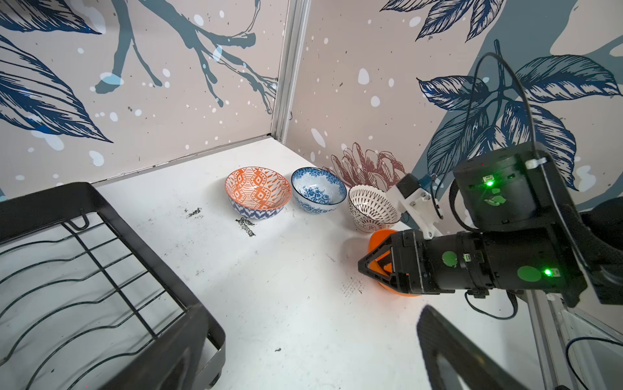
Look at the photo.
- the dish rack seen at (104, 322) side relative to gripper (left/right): Left.
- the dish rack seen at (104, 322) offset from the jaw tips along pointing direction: 95 millimetres.
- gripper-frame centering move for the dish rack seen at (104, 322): Left 223 millimetres; down 141 millimetres.
